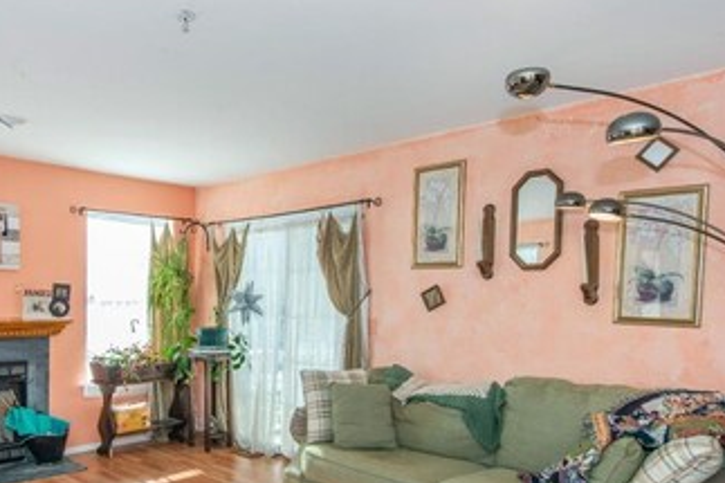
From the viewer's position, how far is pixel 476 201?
12.7 ft

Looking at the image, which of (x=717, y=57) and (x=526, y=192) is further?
(x=526, y=192)

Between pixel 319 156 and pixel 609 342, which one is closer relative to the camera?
pixel 609 342

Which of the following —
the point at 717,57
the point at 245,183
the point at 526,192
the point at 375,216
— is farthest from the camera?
the point at 245,183

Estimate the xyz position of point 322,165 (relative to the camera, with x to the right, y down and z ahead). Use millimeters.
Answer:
(-384, -626, 4792)

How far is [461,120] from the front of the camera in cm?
382

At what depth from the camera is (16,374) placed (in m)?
4.24

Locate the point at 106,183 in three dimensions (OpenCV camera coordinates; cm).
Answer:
(-241, -55, 501)

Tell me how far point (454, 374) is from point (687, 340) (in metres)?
1.30

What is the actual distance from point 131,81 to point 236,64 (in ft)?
2.01

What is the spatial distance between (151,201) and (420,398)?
334cm

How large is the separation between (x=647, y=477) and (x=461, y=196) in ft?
6.57

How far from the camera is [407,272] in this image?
13.7 ft

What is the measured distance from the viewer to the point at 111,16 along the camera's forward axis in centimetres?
219

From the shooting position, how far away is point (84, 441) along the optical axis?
465cm

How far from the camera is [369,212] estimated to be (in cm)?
444

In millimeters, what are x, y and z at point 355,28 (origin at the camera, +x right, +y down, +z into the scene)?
(-57, -882, 2455)

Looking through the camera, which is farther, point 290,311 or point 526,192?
point 290,311

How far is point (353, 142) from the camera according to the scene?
14.0 ft

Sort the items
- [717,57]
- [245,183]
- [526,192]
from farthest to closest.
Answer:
[245,183] > [526,192] > [717,57]

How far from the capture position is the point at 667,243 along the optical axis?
321cm

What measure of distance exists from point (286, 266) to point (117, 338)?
70.4 inches

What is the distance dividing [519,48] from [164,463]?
3.96 meters
